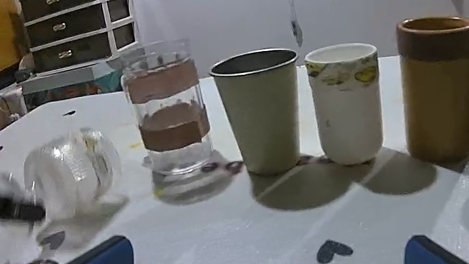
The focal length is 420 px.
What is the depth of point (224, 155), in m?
0.439
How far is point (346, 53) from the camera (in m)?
0.368
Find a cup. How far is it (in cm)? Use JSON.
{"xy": [343, 75], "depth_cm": 32.8}
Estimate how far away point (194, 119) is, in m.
0.411
